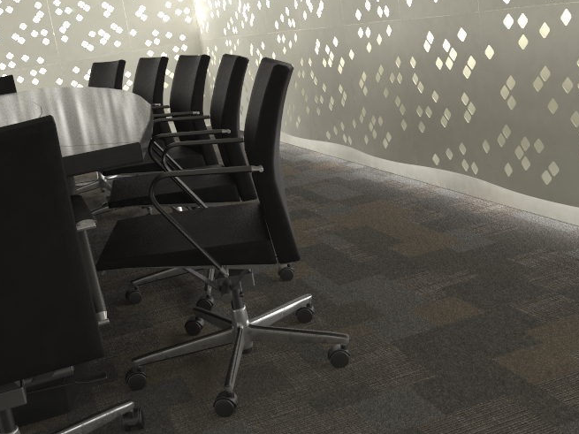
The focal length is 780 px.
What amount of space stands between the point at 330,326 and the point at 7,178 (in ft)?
3.77

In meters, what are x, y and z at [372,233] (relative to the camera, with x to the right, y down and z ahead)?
(0.32, 0.06, 3.00)

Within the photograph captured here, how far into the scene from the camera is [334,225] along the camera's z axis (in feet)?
10.5

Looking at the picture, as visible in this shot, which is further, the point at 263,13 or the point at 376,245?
the point at 263,13

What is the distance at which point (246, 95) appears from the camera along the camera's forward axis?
580 cm

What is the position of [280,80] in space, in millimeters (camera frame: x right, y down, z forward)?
(-19, -295, 1693)

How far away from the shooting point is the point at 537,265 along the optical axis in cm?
242

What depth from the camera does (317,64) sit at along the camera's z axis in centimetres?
438

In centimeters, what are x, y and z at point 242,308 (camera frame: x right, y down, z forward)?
(-12, 23, 201)

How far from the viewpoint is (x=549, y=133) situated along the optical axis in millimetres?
2641

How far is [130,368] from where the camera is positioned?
2.12 m

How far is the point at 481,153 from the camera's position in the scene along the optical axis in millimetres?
3074

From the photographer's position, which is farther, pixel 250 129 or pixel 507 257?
pixel 507 257

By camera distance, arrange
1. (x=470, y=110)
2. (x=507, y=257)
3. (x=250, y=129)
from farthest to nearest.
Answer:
(x=470, y=110) > (x=507, y=257) > (x=250, y=129)

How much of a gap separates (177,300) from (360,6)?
1.89m

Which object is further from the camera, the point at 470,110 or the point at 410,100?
the point at 410,100

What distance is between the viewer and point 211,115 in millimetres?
2770

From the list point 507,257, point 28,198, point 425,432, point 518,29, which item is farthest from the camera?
point 518,29

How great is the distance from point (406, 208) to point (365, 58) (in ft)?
3.03

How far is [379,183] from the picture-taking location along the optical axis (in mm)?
3804

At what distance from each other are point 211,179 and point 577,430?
139cm

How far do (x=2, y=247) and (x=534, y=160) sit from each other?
1.97 meters

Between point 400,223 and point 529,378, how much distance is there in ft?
4.54
